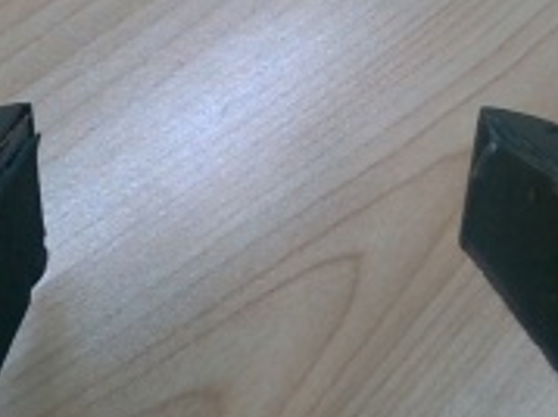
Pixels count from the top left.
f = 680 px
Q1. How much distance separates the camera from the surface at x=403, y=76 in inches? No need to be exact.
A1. about 6 inches

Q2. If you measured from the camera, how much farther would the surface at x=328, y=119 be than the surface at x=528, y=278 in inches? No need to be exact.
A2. about 2 inches

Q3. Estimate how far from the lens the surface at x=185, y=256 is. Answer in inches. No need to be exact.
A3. about 5 inches

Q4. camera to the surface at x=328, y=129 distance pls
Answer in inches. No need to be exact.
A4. about 6 inches

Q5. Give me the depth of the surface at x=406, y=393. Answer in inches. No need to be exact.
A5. about 5 inches

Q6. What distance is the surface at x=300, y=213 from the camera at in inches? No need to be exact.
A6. about 6 inches

